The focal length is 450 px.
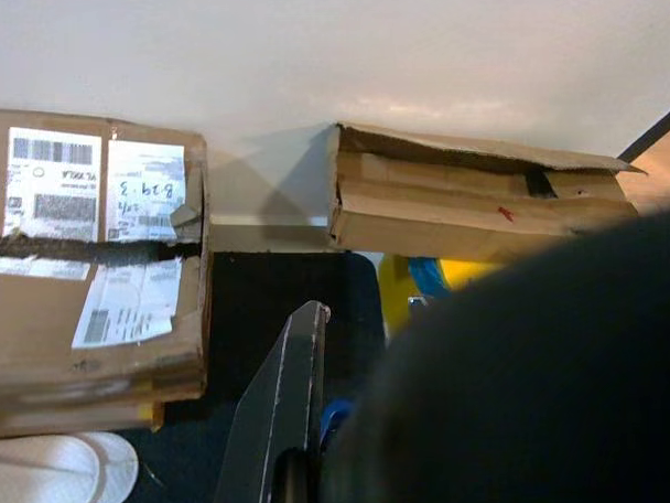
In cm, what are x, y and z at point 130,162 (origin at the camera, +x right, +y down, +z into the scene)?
(-25.9, -11.2, 56.4)

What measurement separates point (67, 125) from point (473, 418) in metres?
0.617

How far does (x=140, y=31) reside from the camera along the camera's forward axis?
0.461 metres

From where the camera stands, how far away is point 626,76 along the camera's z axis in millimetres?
590

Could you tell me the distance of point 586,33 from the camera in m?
0.520

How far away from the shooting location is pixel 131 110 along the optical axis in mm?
554

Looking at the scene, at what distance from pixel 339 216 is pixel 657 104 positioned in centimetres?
51.5

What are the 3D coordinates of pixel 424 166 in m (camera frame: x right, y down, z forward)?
(0.125, -0.119, 0.619)

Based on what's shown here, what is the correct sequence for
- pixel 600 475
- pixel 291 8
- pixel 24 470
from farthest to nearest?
pixel 24 470
pixel 291 8
pixel 600 475

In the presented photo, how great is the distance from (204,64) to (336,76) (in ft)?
0.505

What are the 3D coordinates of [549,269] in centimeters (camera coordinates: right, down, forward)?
(4.2, 0.4, 8.7)

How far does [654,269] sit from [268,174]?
637 millimetres

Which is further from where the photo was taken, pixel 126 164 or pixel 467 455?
pixel 126 164

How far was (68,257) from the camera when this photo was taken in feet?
1.711

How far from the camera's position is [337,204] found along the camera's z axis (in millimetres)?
530

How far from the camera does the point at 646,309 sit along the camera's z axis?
75mm

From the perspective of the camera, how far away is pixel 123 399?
574 millimetres

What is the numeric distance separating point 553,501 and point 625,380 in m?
0.022

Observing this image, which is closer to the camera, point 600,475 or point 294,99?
point 600,475

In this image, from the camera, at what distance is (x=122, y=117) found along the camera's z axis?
0.563 meters

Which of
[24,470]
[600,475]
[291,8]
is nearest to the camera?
[600,475]

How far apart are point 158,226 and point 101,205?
7.0 cm

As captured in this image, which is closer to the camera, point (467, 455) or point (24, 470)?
point (467, 455)
